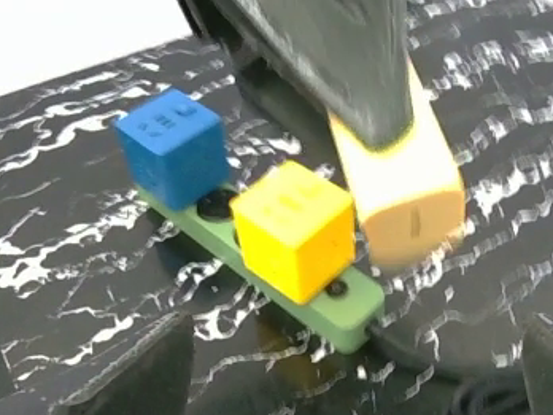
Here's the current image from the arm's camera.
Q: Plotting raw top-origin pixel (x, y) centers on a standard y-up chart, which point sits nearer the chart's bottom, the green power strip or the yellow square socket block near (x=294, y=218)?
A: The yellow square socket block
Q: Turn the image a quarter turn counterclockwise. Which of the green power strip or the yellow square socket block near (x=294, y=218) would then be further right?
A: The green power strip
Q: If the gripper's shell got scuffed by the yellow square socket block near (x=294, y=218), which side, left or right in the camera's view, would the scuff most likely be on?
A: Left
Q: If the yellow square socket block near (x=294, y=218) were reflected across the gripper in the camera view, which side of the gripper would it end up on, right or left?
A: Right
